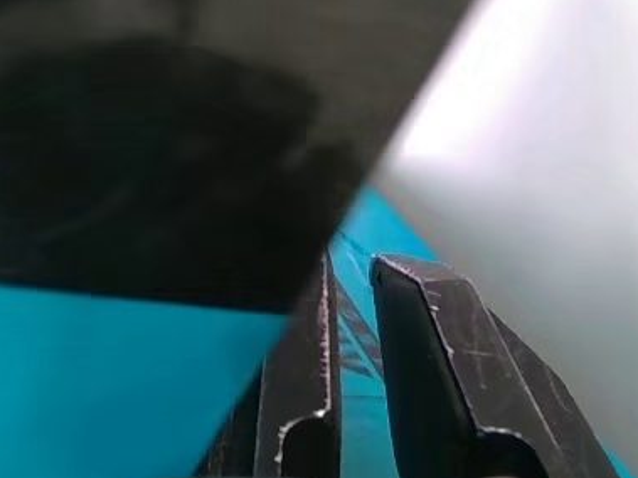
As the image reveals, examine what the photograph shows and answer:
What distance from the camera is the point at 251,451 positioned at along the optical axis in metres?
0.063

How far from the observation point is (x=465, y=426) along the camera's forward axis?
0.220ft

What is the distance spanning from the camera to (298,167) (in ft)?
0.236

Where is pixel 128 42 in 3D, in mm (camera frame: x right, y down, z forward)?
(-16, -17, 57)

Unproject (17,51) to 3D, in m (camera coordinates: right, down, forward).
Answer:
(-0.025, -0.016, 0.054)

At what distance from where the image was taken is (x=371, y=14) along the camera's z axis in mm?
65

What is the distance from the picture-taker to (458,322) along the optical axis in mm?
77

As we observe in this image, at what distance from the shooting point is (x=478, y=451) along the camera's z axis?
67mm

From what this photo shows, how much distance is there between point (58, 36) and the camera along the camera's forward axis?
5.4cm

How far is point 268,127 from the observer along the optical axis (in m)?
0.069

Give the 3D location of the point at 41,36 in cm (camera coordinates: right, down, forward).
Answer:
(-2.3, -1.7, 5.4)

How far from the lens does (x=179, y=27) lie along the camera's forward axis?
58 millimetres
